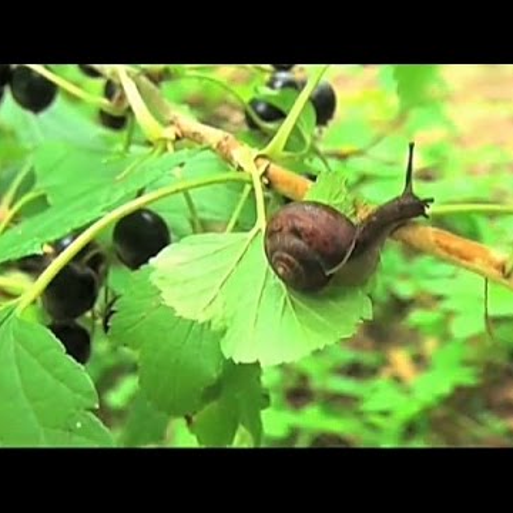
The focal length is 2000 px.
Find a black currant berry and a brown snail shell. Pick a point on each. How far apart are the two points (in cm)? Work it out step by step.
Black currant berry: at (140, 237), depth ≈ 41.4 cm
Brown snail shell: at (308, 244), depth ≈ 33.1 cm
Offset across the image ≈ 3.4 cm
Depth offset = 41.4 − 33.1 = 8.3 cm
Total distance = √(offset across the image² + depth offset²) = √(3.4² + 8.3²) = 9.0 cm
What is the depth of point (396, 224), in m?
0.354
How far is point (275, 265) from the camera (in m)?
0.336
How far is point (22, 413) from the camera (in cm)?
33.0
